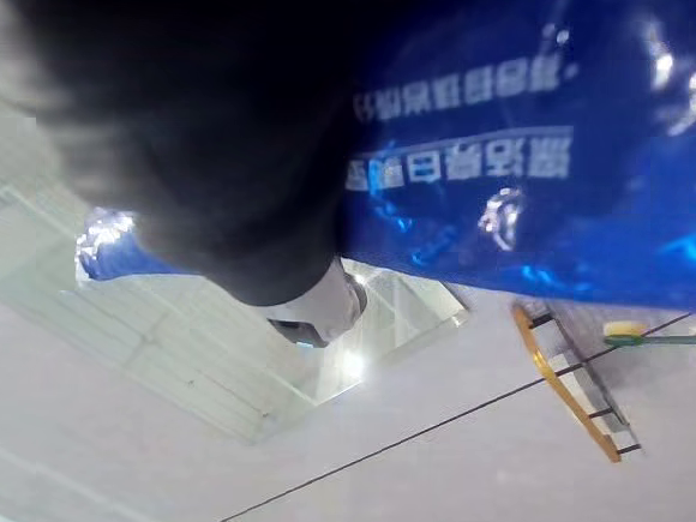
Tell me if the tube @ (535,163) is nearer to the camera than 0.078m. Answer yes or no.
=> Yes.
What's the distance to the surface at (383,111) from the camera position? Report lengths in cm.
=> Around 6.7cm.
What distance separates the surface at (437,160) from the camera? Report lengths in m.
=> Around 0.065m.
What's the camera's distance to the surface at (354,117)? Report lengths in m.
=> Around 0.070m.
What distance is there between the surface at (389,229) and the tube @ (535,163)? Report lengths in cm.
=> Around 2.9cm.
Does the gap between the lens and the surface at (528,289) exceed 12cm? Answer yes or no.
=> No.
